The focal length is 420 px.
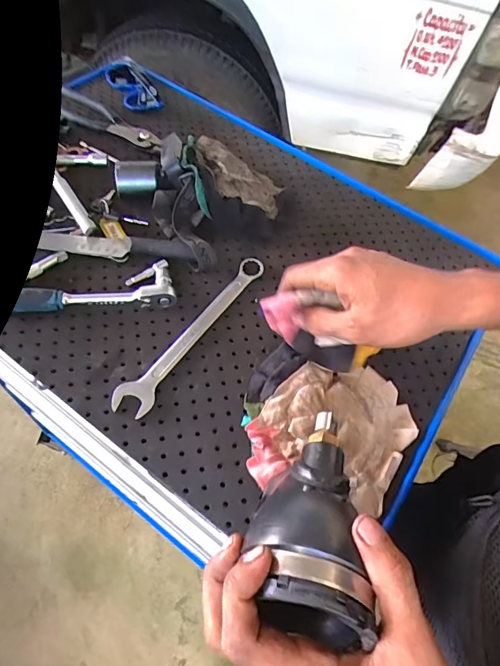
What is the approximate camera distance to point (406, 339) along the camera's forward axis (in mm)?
328

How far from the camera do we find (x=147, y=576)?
114.1 cm

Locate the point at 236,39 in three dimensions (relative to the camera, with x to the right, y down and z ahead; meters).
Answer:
(-0.038, -0.824, 1.167)

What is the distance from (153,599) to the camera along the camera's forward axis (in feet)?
3.653

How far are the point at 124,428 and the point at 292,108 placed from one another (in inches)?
46.81

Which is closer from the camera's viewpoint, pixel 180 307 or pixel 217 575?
pixel 217 575

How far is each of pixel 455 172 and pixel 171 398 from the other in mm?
1380

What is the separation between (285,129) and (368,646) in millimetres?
1390

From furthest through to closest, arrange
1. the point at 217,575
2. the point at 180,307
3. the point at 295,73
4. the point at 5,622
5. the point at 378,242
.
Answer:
the point at 295,73 → the point at 5,622 → the point at 378,242 → the point at 180,307 → the point at 217,575

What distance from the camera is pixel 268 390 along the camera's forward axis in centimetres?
37.7

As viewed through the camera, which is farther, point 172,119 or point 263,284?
point 172,119

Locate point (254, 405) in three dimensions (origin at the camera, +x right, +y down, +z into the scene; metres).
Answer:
(0.004, 0.065, 0.376)

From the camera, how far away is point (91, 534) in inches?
46.52

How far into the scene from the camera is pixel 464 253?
0.541 m

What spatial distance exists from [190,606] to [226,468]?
3.168ft

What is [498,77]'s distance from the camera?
118.3cm

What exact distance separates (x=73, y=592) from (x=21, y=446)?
17.76 inches

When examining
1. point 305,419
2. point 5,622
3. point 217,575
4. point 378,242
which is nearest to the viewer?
point 217,575

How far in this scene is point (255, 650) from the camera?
20.6 cm

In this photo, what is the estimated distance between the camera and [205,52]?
4.150ft

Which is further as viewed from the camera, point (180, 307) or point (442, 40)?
point (442, 40)

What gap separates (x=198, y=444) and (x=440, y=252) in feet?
1.302

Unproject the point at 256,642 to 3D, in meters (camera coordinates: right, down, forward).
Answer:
(0.003, 0.154, 0.206)
